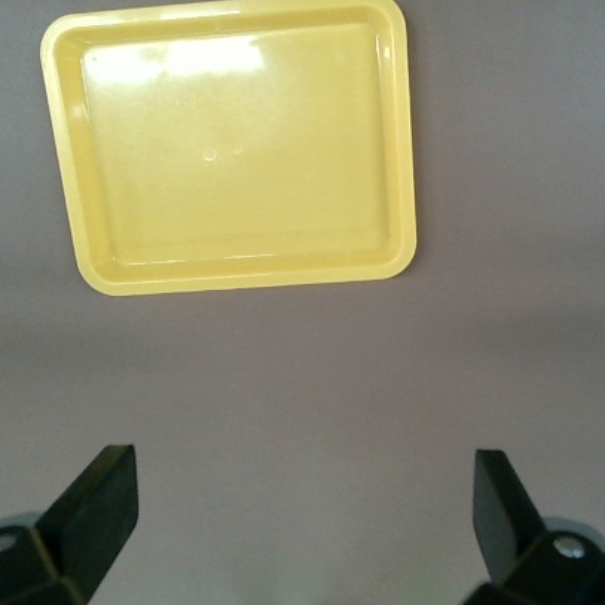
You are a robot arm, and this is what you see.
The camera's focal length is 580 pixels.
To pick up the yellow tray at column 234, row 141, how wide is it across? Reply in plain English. The true width of the yellow tray at column 234, row 141 is 33.7 centimetres.
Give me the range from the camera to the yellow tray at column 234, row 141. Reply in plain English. In this image, the depth of the yellow tray at column 234, row 141 is roughly 56.5 centimetres.
